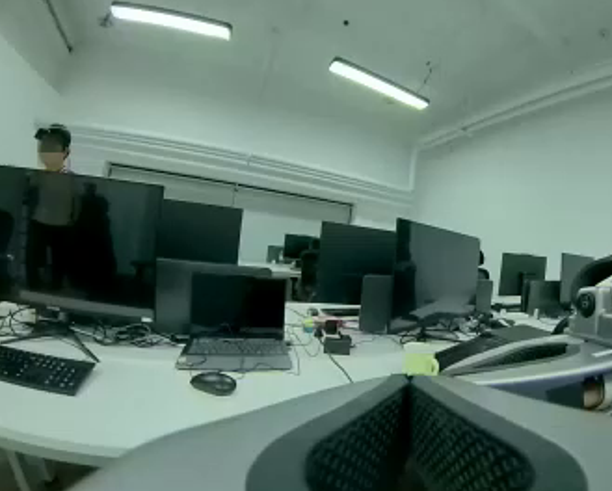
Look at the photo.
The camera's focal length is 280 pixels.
the spot at 149,155 depth estimate	3.39m
depth at the mouse near 212,382	0.64m
the spot at 283,19 distance to camera	2.59m
distance between the mouse near 212,382 and the spot at 283,19	3.29m
the spot at 255,207/the spot at 521,160 farther from lens	the spot at 255,207
